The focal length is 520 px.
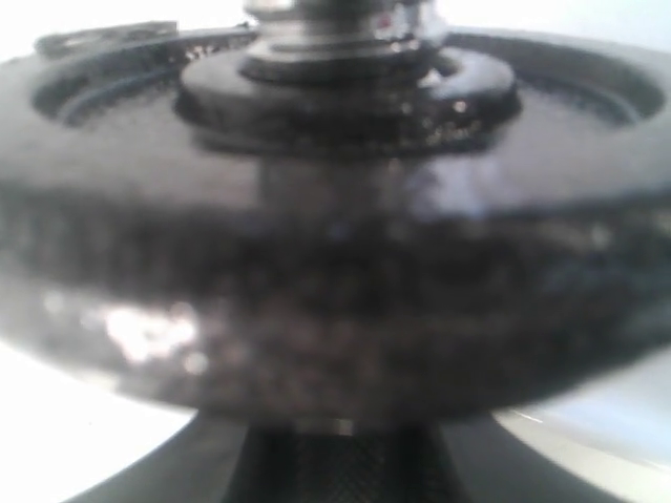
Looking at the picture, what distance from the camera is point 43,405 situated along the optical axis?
236mm

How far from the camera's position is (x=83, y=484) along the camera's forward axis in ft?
0.751

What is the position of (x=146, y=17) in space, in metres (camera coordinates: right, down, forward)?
(-0.088, -0.109, 0.238)

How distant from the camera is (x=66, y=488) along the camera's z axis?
230 mm

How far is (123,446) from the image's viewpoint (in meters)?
0.226

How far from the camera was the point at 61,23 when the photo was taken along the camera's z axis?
9.91 inches

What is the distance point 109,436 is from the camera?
0.748 feet

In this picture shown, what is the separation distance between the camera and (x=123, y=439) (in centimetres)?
22.7

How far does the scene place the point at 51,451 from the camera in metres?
0.233

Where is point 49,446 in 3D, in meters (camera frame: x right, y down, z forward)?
(-0.126, 0.086, 0.234)

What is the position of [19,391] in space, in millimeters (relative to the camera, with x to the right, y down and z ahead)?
(-143, 63, 239)

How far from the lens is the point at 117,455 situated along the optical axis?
227 mm
